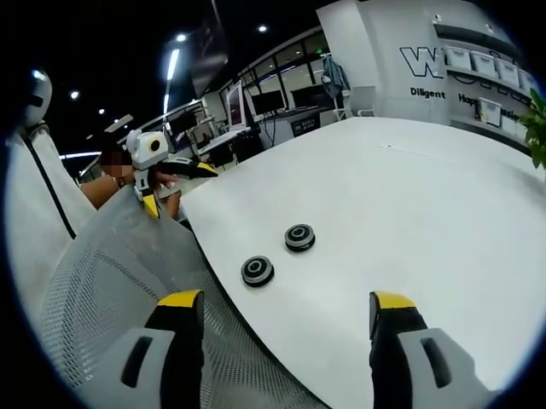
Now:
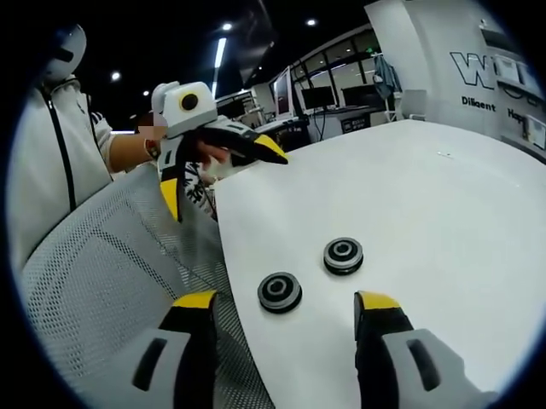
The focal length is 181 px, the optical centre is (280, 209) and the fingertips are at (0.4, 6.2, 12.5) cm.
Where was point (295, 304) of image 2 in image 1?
[270, 277]
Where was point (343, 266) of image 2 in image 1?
[300, 244]
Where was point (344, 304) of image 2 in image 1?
[306, 274]
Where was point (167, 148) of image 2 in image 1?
[140, 177]
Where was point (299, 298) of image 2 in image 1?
[273, 272]
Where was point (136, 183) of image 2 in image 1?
[122, 203]
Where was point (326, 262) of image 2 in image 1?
[287, 243]
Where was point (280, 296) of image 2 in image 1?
[258, 273]
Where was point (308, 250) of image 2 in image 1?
[271, 237]
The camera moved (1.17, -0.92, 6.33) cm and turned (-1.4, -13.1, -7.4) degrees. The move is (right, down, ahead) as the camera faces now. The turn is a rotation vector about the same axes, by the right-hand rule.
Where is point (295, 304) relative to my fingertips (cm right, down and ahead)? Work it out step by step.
Match in image 1: (270, 277)
Lens distortion: too large to triangulate
Depth by eye ≈ 15.2 cm
Right of the camera ≈ 1.4 cm
Down from the camera ≈ 8.9 cm
Offset = (right, down, depth) - fingertips = (1.4, 8.9, 15.2) - (0.4, 6.2, 12.5) = (1.0, 2.7, 2.7) cm
Is that point where the fingertips would close? no
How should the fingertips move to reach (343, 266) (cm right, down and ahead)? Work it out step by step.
Match in image 1: (300, 244)
Lens distortion: too large to triangulate
Depth by eye ≈ 16.6 cm
Right of the camera ≈ 6.2 cm
Down from the camera ≈ 5.6 cm
Offset = (right, down, depth) - fingertips = (6.2, 5.6, 16.6) - (0.4, 6.2, 12.5) = (5.8, -0.6, 4.1) cm
Is that point where the fingertips would close? no
